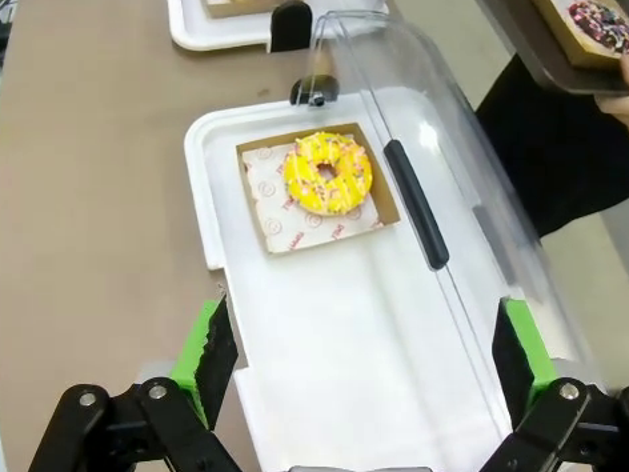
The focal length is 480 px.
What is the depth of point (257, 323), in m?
0.435
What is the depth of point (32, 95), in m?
0.518
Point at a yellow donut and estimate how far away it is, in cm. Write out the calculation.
Location: (328, 196)
Edge pixels: (283, 173), (371, 173)
Size in the image = 371 − 283 = 88 px
True size ≈ 9.2 cm
Depth = focal length × true size / size in the image = 480 × 9.2 / 88 = 50.2 cm
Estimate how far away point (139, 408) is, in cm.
9.2
